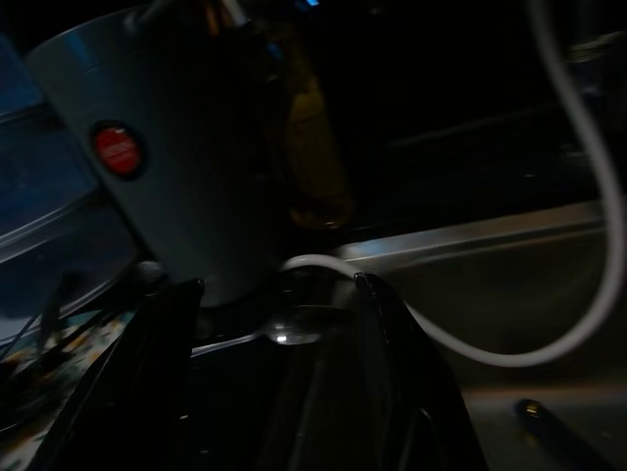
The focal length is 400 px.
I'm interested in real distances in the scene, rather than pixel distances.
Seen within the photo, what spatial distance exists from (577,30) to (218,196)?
315 mm

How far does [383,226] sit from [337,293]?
95 millimetres

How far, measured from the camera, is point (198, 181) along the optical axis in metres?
0.315

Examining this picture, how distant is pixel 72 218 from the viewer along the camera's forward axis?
42.9 cm

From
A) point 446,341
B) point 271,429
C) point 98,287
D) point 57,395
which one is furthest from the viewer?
point 98,287

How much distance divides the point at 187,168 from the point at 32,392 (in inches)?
7.95

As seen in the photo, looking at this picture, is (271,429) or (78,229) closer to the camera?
(271,429)

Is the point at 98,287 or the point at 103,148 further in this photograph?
the point at 98,287

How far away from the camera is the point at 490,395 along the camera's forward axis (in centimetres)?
41.4

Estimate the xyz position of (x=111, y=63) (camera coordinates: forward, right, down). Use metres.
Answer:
(0.266, -0.136, -0.108)

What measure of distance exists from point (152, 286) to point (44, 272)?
11.9 cm

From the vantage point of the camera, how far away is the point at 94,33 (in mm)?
254

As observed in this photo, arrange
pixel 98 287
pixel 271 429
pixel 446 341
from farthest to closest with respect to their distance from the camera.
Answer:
pixel 98 287 → pixel 446 341 → pixel 271 429

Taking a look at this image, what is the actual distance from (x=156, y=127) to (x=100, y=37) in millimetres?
64

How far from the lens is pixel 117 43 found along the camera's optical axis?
0.855 feet

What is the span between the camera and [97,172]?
32.0 centimetres

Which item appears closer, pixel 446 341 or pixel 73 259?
pixel 446 341

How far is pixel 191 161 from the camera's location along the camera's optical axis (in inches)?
12.15

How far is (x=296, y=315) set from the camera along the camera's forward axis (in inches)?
12.30

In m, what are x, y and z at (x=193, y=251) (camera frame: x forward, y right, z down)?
(0.336, -0.102, 0.022)

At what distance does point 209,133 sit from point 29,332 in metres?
0.261

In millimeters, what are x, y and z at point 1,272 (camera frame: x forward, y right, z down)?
(401, -317, 48)

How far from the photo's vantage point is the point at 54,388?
29.0 cm
